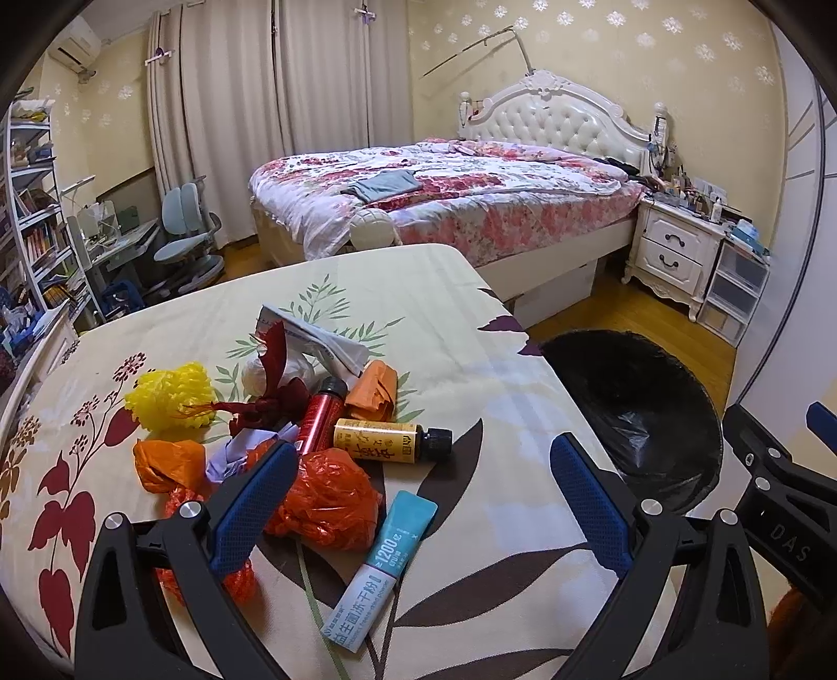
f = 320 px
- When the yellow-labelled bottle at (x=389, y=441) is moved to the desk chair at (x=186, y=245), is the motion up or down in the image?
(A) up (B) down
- (A)
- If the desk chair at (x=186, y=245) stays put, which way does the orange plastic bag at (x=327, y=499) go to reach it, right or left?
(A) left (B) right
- (A)
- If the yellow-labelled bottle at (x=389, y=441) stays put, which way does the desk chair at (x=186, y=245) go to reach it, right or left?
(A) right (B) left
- (A)
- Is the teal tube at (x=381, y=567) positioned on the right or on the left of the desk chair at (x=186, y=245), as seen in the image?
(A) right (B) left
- (A)
